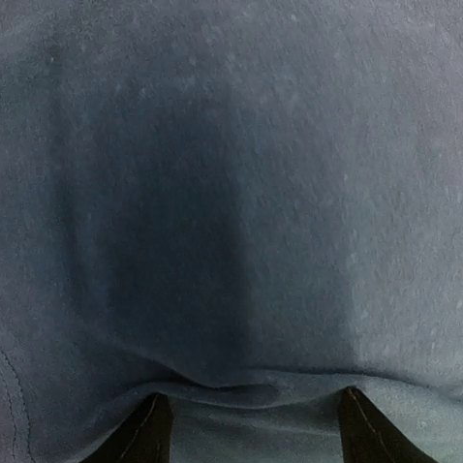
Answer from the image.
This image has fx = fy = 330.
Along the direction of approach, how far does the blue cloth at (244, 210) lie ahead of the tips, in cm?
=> 2.0
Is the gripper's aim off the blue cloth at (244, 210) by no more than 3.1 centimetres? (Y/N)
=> N
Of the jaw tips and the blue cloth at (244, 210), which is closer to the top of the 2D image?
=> the blue cloth at (244, 210)
